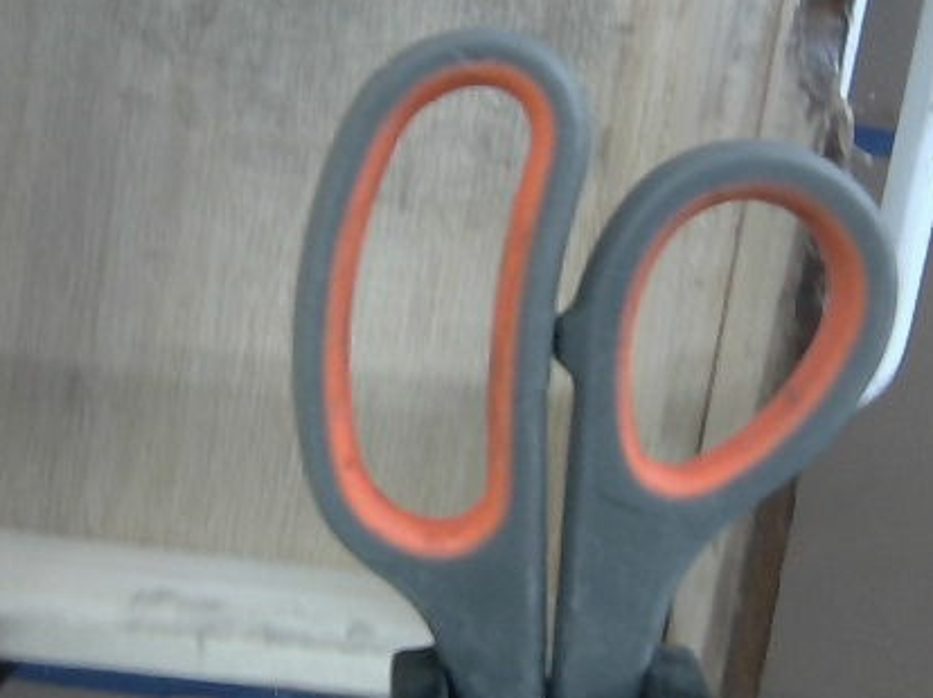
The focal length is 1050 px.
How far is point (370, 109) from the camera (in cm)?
13.8
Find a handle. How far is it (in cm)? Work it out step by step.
Position in the image: (472, 566)
Edge pixels: (295, 394), (546, 416)
Span in pixels = sqrt((546 - 295)**2 + (416 - 394)**2) = 252 px
Real span ~ 3.4 cm
Depth = focal length * real span / span in pixels = 1050 * 3.4 / 252 = 14.2 cm
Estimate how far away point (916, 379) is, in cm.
40.1
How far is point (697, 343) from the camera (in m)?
0.247
